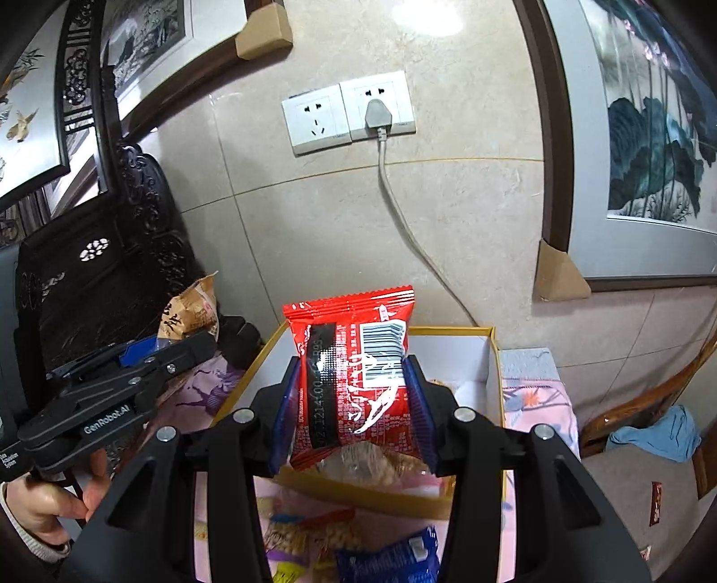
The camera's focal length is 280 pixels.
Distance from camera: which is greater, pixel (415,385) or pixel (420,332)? Pixel (420,332).
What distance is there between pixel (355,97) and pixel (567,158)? 27.9 cm.
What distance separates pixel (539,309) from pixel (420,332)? 22.7 cm.
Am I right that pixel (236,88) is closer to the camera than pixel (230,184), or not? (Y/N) Y.
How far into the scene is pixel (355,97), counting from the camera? 28.6 cm.
